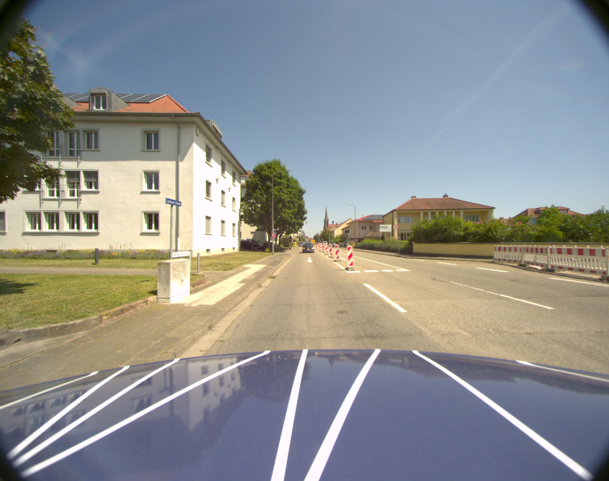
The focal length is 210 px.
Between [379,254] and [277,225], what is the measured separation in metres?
14.1

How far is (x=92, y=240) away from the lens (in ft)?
51.4

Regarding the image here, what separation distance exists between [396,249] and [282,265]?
54.4ft

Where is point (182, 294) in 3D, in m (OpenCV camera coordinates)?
(-3.19, 1.32, 5.53)

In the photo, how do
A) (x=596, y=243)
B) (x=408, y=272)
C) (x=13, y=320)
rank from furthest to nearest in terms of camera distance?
(x=596, y=243) → (x=408, y=272) → (x=13, y=320)

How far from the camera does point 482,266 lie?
38.5 feet

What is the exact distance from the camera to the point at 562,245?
12681mm

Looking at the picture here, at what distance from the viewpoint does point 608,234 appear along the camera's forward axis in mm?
12153

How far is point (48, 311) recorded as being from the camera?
4179 mm

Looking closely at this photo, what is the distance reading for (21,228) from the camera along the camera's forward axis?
15.6 meters

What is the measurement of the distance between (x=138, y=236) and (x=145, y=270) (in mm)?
6813

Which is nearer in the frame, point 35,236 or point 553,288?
point 553,288

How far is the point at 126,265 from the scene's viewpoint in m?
12.1

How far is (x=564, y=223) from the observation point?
13.6m

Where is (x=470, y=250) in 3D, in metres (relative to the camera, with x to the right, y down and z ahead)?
(12.17, 0.54, 15.83)

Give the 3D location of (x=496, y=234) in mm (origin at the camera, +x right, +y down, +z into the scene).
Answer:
(13132, -541, 14691)

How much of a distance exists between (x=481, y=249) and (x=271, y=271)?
14.9 meters

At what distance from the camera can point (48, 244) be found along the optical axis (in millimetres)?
15629

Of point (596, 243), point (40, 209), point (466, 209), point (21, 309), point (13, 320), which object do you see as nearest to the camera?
point (13, 320)

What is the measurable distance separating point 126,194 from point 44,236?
22.0 feet

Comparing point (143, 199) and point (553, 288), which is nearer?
point (553, 288)

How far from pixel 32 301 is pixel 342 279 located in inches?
346
